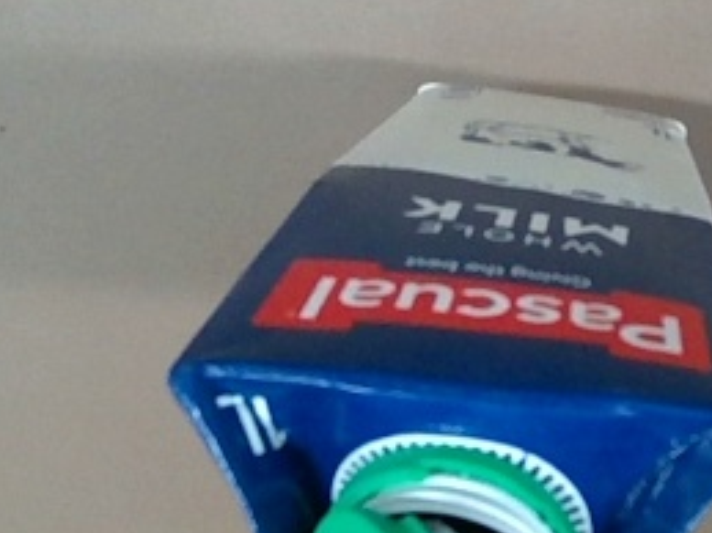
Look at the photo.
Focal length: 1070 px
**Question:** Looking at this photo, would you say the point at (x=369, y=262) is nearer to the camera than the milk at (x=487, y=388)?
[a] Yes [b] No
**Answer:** [b] No

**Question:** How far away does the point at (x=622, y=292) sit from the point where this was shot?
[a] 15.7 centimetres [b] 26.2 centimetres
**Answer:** [a] 15.7 centimetres

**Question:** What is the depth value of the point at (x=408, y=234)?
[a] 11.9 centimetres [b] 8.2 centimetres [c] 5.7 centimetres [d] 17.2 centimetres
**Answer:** [d] 17.2 centimetres

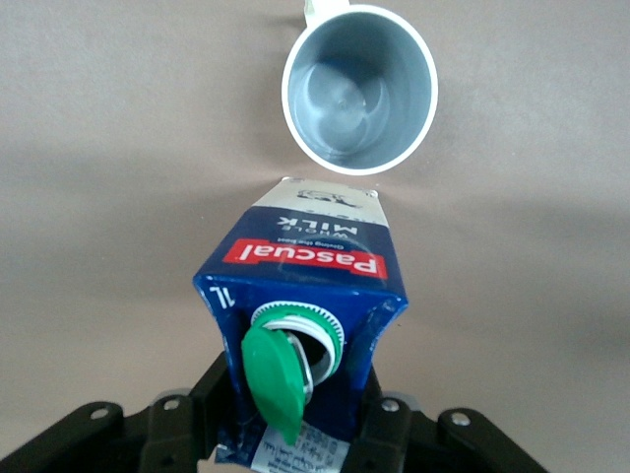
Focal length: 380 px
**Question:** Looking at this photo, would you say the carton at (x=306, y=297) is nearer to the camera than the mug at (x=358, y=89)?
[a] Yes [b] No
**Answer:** [a] Yes

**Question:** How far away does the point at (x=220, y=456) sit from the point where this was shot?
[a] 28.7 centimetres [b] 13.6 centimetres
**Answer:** [b] 13.6 centimetres

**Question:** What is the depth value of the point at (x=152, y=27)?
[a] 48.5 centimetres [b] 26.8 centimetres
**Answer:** [b] 26.8 centimetres

